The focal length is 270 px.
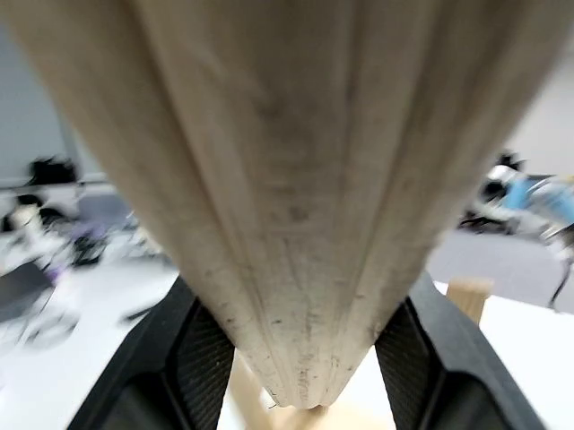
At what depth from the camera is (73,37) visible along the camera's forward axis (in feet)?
0.102

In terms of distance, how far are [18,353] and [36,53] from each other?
779 millimetres

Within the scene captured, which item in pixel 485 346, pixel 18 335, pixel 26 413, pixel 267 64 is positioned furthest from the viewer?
pixel 18 335

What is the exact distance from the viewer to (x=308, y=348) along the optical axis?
2.94 inches

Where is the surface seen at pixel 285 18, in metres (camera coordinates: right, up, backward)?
(-0.001, 0.024, -0.030)

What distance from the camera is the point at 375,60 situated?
3.2cm

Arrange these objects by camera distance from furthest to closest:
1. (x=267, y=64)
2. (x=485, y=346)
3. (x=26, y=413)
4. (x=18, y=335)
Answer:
(x=18, y=335), (x=26, y=413), (x=485, y=346), (x=267, y=64)

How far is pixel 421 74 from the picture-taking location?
3.3 cm

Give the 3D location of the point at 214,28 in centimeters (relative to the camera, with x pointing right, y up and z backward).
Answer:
(-0.9, 2.2, -3.0)

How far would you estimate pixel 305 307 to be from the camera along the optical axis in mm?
62

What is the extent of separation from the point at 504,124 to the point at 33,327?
0.900m

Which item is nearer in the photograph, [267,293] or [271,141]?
[271,141]

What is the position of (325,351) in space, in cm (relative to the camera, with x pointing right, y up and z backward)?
(0.8, -3.4, -7.7)

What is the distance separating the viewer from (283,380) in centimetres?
9.6

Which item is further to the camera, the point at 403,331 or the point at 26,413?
the point at 26,413

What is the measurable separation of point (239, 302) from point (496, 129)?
0.056 m

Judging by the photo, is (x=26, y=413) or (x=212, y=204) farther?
(x=26, y=413)

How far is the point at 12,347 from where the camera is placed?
0.558m

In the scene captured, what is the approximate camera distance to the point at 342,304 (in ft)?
0.200

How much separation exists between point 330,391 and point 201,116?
0.109 m

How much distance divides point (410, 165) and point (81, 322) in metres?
0.834

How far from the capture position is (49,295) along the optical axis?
77.2 cm
